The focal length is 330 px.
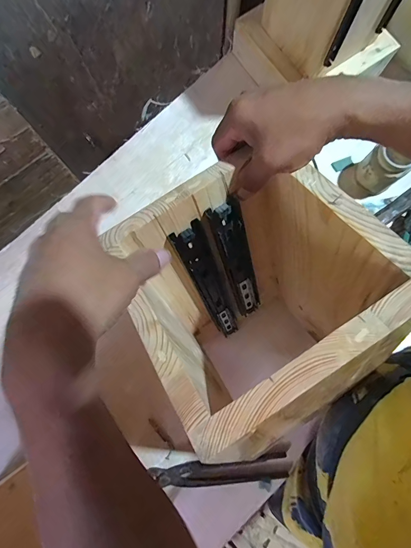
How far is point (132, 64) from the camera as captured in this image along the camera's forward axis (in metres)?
0.835

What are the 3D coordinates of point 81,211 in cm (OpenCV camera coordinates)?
(-8.9, -4.4, 23.4)

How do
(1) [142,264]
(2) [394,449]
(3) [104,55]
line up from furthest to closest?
1. (3) [104,55]
2. (2) [394,449]
3. (1) [142,264]

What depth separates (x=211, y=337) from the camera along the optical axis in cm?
55.6

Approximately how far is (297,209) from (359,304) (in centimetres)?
10.1

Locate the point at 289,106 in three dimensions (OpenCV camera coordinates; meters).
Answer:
(0.063, -0.124, 0.244)

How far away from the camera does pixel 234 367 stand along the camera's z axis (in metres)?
0.550

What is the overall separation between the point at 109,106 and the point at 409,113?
0.850 m

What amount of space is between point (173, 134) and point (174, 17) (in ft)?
1.405

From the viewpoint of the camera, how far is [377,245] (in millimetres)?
228

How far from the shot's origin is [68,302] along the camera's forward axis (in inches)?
7.09

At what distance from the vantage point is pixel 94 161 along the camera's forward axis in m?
1.008

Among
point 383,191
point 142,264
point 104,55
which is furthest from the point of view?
point 104,55

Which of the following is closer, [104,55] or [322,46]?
[322,46]

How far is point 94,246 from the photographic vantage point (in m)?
0.218

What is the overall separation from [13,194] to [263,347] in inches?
29.20

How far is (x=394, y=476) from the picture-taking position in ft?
0.840

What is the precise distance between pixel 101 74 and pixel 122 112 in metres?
0.166

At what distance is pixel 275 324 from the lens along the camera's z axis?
0.559 m

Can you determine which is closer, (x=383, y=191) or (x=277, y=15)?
(x=277, y=15)

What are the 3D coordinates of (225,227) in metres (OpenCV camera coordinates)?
(0.021, -0.049, 0.345)

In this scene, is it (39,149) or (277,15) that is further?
(39,149)

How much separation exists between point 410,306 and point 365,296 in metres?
0.075
